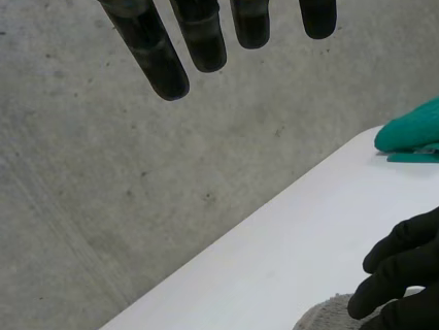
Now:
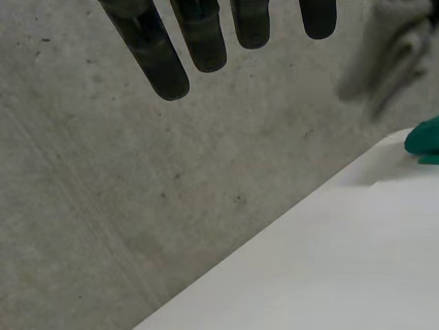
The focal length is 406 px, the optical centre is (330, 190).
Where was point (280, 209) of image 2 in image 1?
[251, 207]
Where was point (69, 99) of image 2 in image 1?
[27, 95]
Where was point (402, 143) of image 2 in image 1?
[372, 141]
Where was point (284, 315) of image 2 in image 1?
[249, 313]
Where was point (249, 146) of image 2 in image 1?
[219, 144]
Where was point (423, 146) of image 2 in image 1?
[391, 144]
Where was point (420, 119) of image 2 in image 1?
[392, 116]
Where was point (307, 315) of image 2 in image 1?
[271, 313]
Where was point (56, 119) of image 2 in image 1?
[13, 115]
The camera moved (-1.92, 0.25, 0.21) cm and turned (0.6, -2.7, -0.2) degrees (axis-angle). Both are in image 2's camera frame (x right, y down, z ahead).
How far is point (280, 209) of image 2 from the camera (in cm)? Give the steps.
Same point in image 1: (251, 207)
Lens distortion: small
Without the rotation = (251, 207) rotated by (-0.6, 2.7, 0.2) degrees = (271, 211)
Disparity in x = 271 - 280 = -9 px, too small to triangulate
Depth by eye: about 80.6 cm
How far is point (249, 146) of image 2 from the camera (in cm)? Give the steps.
Same point in image 1: (219, 144)
Lens distortion: small
Without the rotation = (219, 144) rotated by (-0.6, 2.7, 0.2) degrees = (240, 148)
Disparity in x = 240 - 249 = -9 px, too small to triangulate
Depth by eye: about 76.9 cm
